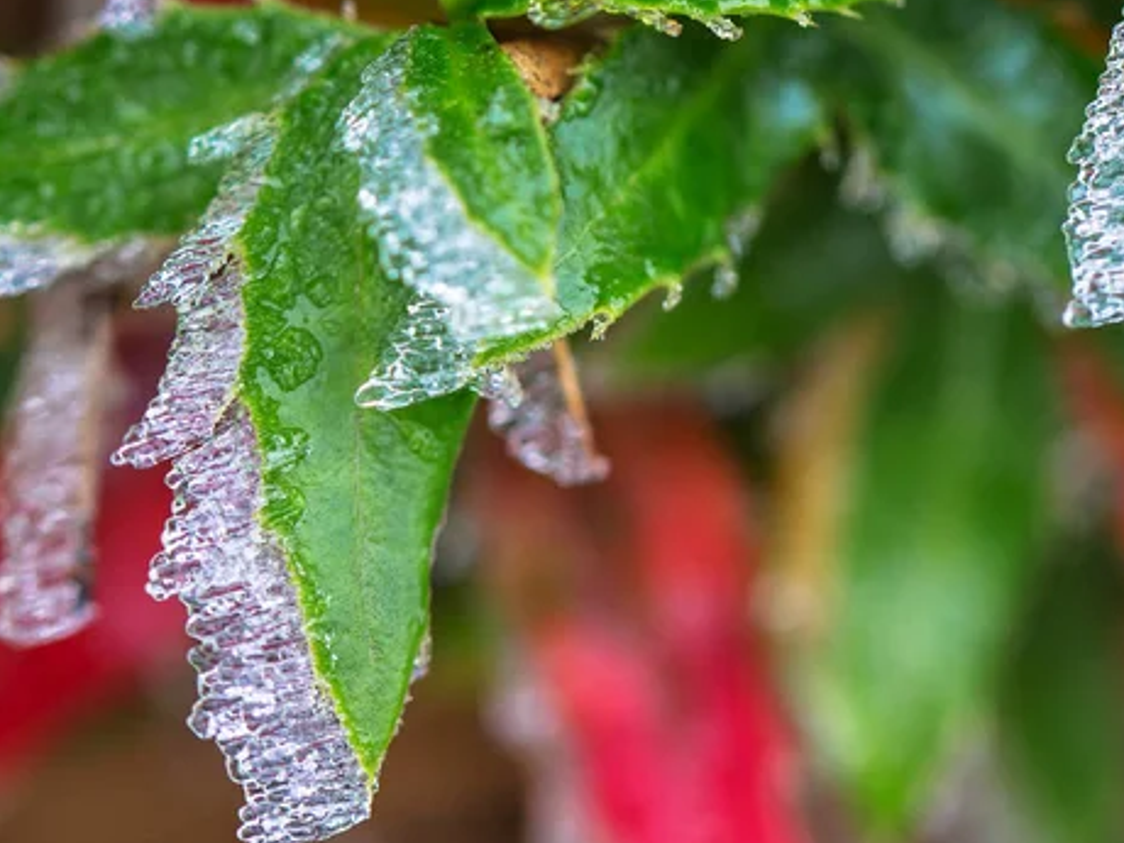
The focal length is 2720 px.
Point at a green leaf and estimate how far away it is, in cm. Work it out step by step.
Location: (321, 423)
Edges: (306, 94), (379, 761)
Span in pixels = √((379 − 306)² + (761 − 94)²) = 671 px
Physical span ≈ 1.3 cm
Depth = focal length × physical span / span in pixels = 2720 × 1.3 / 671 = 5.3 cm
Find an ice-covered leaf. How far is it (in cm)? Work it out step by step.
Location: (296, 472)
Edges: (304, 839), (311, 76)
Span in pixels = √((311 − 304)² + (839 − 76)²) = 763 px
Physical span ≈ 1.5 cm
Depth = focal length × physical span / span in pixels = 2720 × 1.5 / 763 = 5.3 cm
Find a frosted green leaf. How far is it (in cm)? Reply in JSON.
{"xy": [67, 152], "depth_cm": 6.2}
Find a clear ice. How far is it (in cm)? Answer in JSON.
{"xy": [52, 470], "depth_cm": 6.5}
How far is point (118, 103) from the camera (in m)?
0.062
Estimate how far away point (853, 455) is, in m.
0.088
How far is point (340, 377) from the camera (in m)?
0.054
